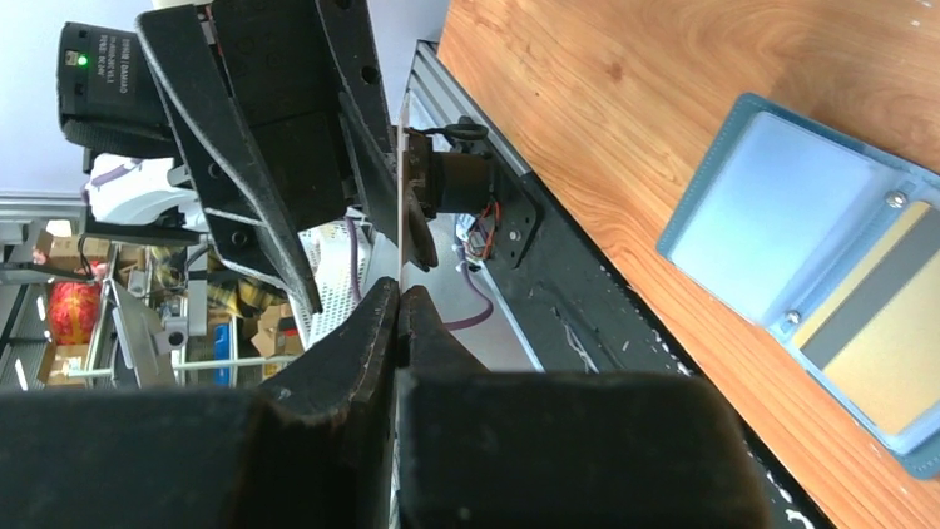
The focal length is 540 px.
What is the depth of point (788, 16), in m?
0.28
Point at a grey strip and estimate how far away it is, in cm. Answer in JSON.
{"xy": [921, 243], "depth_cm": 21.5}
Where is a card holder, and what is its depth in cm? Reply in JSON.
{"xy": [814, 227], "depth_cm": 24.6}
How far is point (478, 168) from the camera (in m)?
0.54
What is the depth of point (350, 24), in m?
0.21
